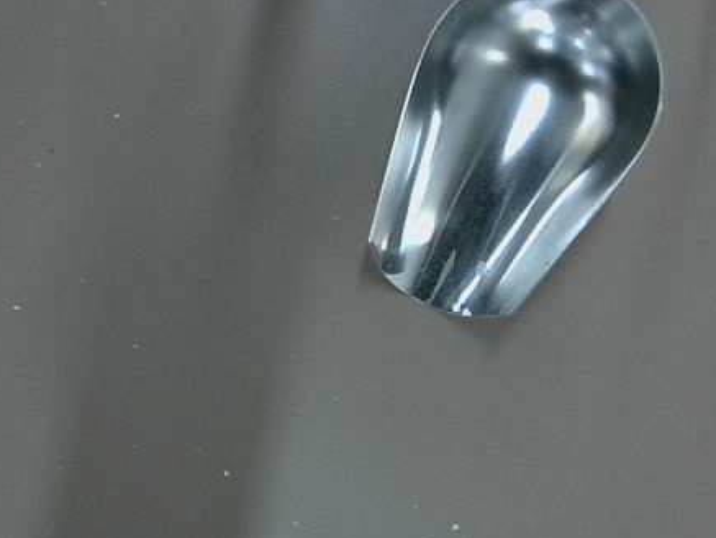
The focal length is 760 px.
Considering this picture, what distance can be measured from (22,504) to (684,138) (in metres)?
0.341

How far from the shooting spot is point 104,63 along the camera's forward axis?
341mm

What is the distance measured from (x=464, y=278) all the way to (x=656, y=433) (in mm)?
113

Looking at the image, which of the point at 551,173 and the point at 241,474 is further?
the point at 241,474

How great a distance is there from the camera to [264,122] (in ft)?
1.123

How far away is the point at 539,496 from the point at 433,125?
0.561 feet

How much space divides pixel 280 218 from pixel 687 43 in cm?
20.5

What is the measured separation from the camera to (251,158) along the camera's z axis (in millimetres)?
342

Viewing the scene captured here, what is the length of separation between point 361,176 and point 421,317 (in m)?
0.070

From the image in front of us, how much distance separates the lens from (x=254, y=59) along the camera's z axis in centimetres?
34.3

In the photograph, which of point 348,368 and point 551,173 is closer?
point 551,173

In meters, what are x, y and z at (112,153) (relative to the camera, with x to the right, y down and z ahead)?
(-0.112, -0.053, 0.340)

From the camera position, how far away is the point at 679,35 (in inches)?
13.70

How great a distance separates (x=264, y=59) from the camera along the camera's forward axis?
343 millimetres

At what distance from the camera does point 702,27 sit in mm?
348

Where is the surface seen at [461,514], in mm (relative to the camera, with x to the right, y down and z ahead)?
(46, 109, 343)

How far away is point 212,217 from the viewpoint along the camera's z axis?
0.341m

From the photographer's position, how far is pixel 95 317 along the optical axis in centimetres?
34.0

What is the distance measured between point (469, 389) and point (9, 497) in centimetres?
21.1

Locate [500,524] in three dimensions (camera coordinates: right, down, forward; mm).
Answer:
(63, 113, 344)
